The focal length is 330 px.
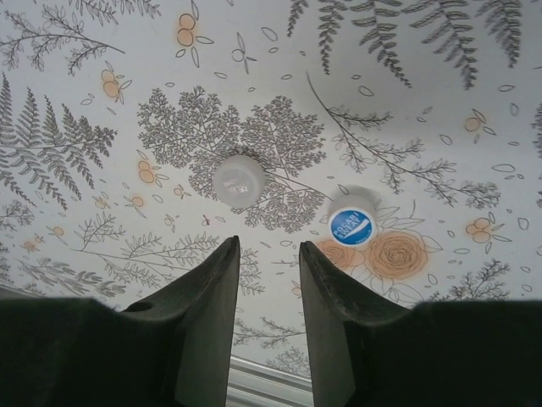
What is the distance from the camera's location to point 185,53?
0.621 feet

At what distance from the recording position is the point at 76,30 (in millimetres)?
196

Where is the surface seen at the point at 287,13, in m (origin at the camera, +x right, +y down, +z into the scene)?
(0.008, -0.096, 0.170)

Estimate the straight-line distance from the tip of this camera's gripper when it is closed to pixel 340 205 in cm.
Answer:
7.0

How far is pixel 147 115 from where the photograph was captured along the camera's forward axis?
0.695ft

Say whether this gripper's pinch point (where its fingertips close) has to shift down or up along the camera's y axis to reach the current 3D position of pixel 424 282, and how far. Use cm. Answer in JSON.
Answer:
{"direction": "down", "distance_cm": 3.6}

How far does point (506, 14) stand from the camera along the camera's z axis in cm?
15.2

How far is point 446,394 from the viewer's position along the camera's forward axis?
0.03 m

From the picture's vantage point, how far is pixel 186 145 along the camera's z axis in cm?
21.6

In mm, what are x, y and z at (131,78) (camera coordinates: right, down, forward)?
(-86, -76, 203)

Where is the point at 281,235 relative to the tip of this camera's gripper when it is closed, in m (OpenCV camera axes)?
(0.008, 0.004, 0.083)

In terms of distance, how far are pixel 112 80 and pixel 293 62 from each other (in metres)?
0.11

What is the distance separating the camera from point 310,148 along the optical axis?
200 mm

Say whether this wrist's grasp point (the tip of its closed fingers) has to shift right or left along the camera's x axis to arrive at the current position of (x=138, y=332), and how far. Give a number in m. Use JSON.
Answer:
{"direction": "left", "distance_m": 0.017}

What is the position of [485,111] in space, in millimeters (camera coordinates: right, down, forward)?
(111, -47, 171)

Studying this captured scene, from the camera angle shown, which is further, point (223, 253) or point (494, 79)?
point (494, 79)

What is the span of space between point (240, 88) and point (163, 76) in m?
0.05

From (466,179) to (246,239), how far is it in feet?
0.47

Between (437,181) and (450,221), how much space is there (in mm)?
29

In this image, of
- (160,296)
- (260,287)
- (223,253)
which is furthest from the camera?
(260,287)

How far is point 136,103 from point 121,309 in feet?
0.65

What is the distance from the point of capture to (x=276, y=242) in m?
0.24

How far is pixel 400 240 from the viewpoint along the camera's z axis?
0.22 m

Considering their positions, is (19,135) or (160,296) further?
(19,135)

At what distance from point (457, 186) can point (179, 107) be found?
0.565ft

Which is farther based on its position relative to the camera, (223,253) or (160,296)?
(223,253)

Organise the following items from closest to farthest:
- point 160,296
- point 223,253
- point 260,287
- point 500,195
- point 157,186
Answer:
1. point 160,296
2. point 223,253
3. point 500,195
4. point 157,186
5. point 260,287
